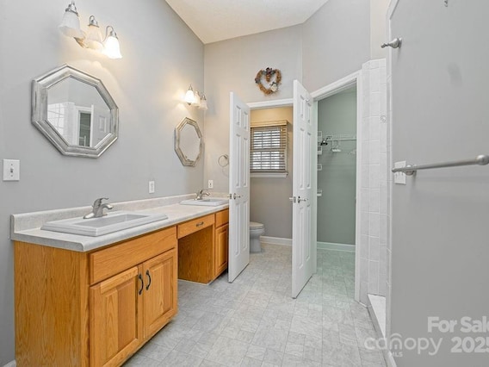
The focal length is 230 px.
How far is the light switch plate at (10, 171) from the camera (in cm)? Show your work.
Opposite edges: (11, 159), (11, 181)
Physical size ≈ 12.5 cm
Apparent size = 181 - 159 = 22 px
Depth = focal length * physical size / apparent size = 230 * 12.5 / 22 = 130.7 cm
